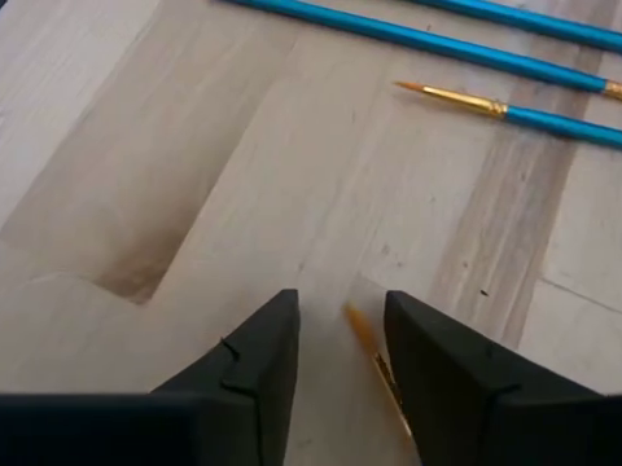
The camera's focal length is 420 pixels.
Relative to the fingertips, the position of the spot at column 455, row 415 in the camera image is lower.
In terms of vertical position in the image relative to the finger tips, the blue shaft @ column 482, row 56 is further up.
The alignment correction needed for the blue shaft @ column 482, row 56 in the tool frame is 4.3 cm to the right and 6.2 cm up.
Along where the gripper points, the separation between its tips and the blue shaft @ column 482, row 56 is 3.7 cm.
